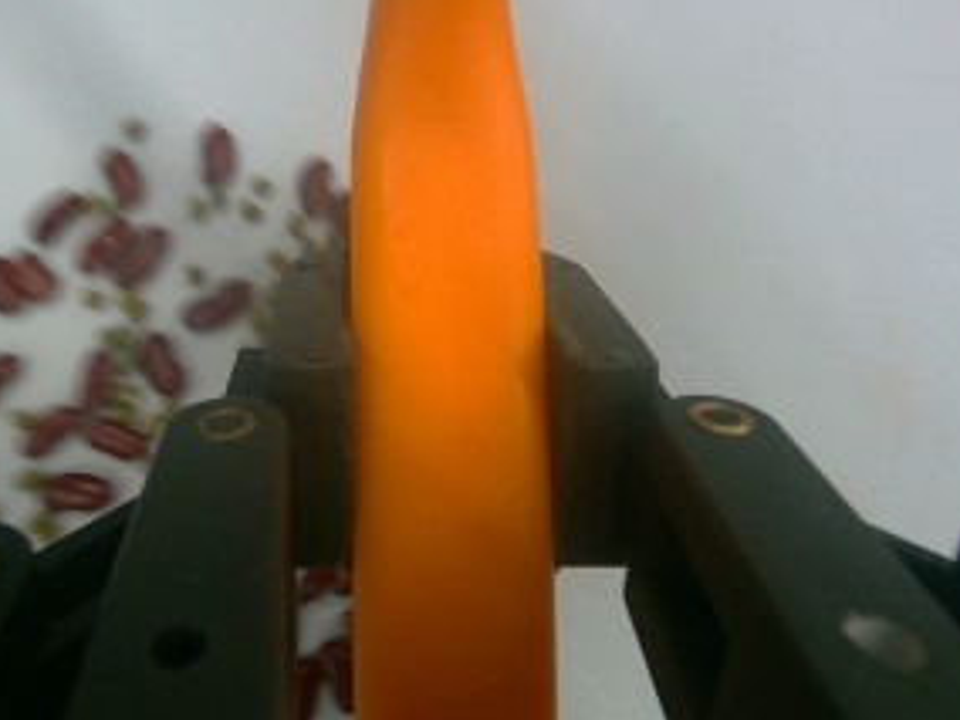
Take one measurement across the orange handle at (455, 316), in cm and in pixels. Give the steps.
Actual size ≈ 2.2 cm
Edge pixels: (353, 318), (542, 316)
Size in the image = √((542 - 353)² + (318 - 316)²) = 189 px
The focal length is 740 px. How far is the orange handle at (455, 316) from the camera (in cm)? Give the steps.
Depth = focal length × actual size / size in the image = 740 × 2.2 / 189 = 8.6 cm
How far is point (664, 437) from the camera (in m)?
0.071
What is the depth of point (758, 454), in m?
0.067
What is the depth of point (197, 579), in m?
0.053
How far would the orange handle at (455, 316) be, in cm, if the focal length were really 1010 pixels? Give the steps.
Depth = focal length × actual size / size in the image = 1010 × 2.2 / 189 = 11.8 cm
